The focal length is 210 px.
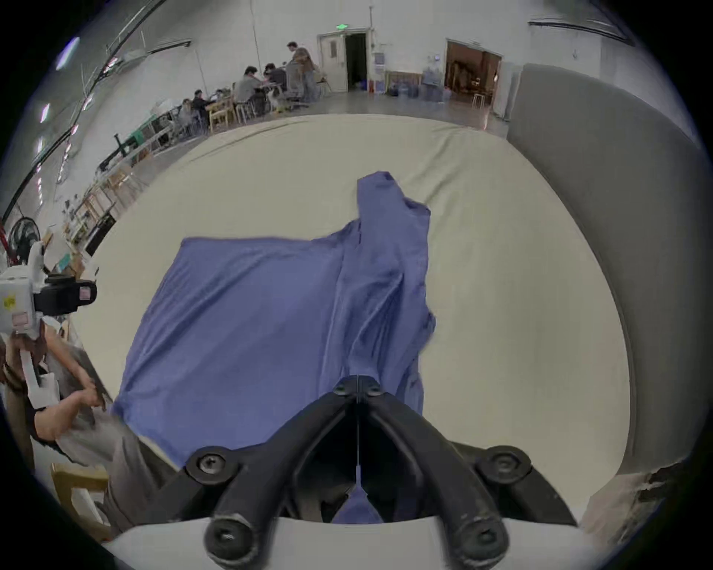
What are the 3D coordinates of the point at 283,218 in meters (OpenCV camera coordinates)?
(-0.148, -0.137, 0.401)

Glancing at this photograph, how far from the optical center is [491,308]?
0.27 meters

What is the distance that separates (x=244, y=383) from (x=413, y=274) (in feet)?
0.82

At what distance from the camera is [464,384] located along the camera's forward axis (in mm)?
220

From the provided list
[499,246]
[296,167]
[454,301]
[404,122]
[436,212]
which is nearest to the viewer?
[454,301]

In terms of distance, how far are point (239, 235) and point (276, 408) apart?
336 millimetres

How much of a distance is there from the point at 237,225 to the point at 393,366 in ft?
1.39

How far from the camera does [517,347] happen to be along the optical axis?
237mm

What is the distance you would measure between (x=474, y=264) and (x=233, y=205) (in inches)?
21.64

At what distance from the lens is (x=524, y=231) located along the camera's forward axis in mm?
366

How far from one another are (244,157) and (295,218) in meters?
0.52

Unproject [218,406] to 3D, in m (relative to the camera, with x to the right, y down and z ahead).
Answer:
(-0.179, 0.158, 0.206)

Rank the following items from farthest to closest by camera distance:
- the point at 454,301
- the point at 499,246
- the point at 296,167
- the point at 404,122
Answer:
the point at 404,122 → the point at 296,167 → the point at 499,246 → the point at 454,301

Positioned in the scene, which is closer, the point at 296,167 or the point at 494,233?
the point at 494,233

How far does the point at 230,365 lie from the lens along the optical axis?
23.7 centimetres

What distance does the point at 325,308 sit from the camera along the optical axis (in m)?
0.27

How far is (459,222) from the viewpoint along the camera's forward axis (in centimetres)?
37.7

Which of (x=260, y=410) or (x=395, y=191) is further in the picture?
(x=395, y=191)

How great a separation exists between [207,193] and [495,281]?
77.2cm

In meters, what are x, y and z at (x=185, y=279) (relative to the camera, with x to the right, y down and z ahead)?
(-0.331, -0.010, 0.322)

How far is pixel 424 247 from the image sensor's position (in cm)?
29.2

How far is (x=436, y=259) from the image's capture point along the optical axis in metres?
0.32

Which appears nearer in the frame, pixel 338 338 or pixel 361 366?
pixel 361 366
